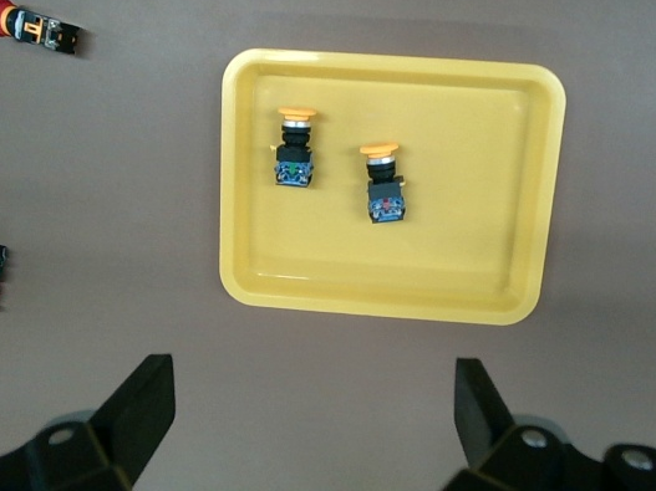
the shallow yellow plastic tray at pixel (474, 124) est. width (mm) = 330
